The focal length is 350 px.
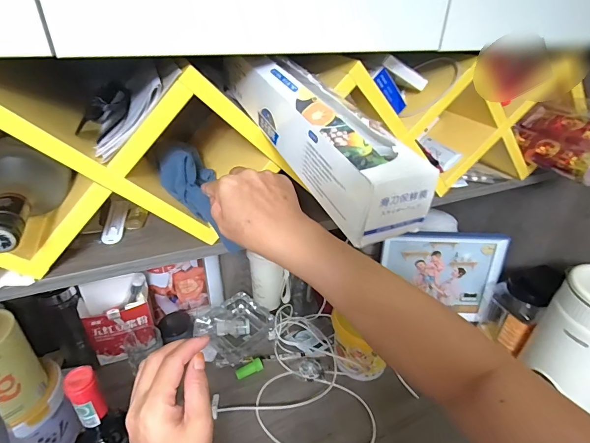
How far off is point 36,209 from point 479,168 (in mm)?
676

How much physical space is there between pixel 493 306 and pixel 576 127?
1.367 feet

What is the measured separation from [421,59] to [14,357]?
69.6cm

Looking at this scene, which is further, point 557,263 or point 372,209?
point 557,263

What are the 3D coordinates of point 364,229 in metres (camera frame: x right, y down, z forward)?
(0.047, 0.005, 0.235)

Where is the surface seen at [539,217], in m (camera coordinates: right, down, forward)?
(0.511, -0.008, 0.723)

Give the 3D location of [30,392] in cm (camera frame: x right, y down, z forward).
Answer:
(-37.6, 24.3, 49.2)

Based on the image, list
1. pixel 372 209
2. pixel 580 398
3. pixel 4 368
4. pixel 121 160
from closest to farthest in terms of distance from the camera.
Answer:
1. pixel 372 209
2. pixel 121 160
3. pixel 4 368
4. pixel 580 398

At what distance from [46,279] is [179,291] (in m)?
0.42

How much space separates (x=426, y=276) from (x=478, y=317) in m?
0.17

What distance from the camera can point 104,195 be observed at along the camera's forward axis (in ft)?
1.18

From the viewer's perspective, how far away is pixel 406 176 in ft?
0.73

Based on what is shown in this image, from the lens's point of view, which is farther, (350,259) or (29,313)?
(29,313)

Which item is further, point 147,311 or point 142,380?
point 147,311

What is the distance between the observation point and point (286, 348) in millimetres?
762

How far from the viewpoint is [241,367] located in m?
0.71

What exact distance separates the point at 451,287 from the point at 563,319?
0.25 metres

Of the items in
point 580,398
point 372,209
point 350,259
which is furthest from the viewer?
point 580,398

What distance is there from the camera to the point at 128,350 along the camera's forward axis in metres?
0.69

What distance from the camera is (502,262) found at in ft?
2.53

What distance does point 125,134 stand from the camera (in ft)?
1.12

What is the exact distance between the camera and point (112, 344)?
2.273 feet

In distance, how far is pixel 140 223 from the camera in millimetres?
462
